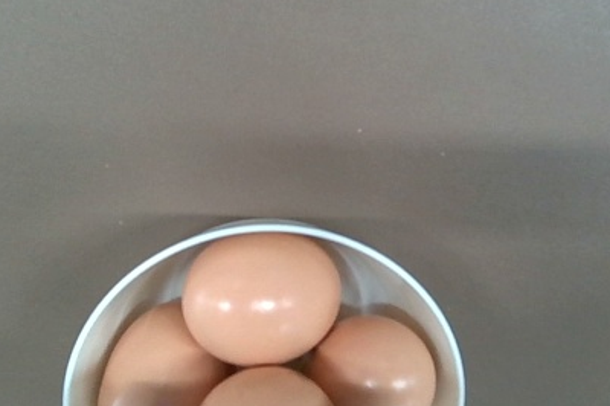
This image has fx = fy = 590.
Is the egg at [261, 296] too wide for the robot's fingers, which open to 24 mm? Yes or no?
yes
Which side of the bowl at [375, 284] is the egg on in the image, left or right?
left
